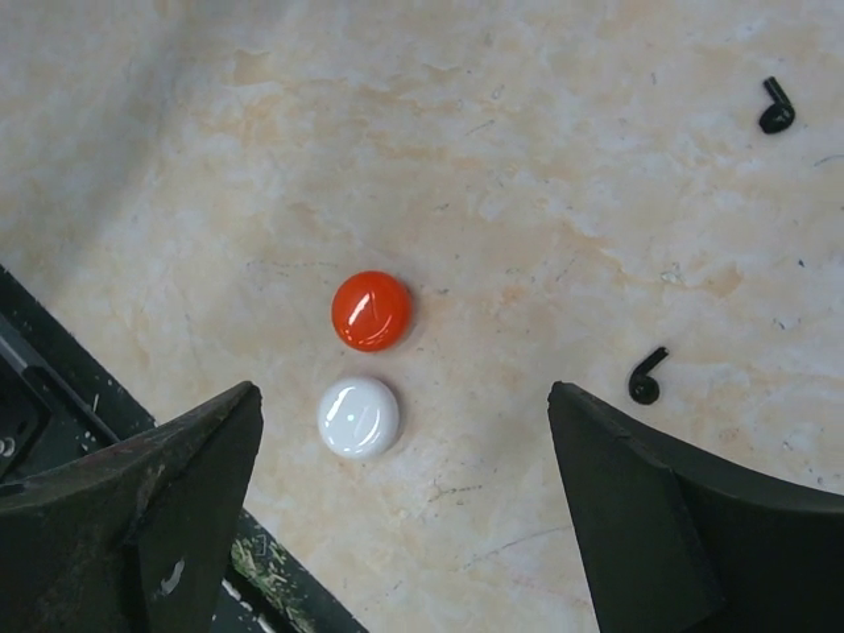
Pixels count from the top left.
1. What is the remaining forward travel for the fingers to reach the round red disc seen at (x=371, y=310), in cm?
about 12 cm
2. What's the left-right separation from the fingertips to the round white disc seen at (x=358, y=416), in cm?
3 cm left
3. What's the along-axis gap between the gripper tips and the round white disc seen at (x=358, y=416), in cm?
about 7 cm
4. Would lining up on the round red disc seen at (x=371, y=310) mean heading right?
no
